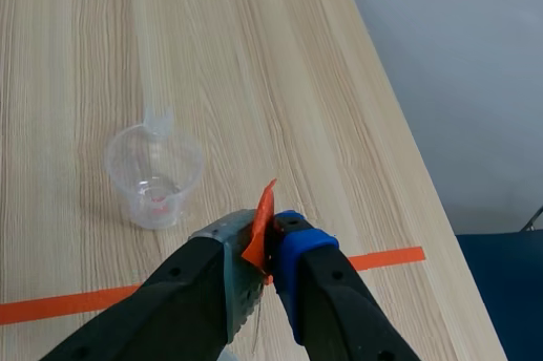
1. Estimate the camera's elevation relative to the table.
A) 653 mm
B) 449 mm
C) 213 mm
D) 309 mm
B) 449 mm
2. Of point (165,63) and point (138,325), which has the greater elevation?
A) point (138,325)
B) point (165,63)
A) point (138,325)
